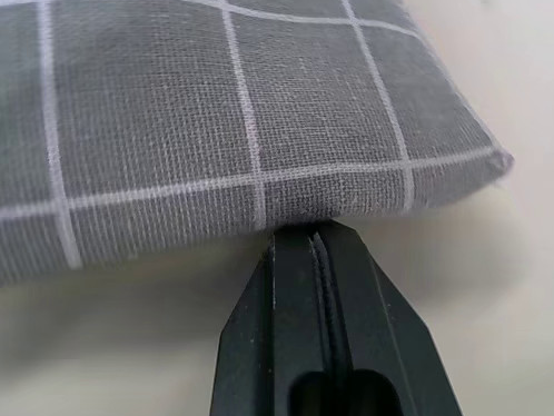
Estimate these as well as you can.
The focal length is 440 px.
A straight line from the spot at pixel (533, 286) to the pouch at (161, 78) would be 10.1 cm long.
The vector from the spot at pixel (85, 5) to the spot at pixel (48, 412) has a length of 7.6 cm.
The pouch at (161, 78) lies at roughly 8.0 cm from the camera.
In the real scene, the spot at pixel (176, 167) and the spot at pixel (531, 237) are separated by 9.6 cm, point to point.
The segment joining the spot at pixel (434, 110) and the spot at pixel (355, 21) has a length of 3.0 cm.
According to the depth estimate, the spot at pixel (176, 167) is 7.5 cm from the camera.
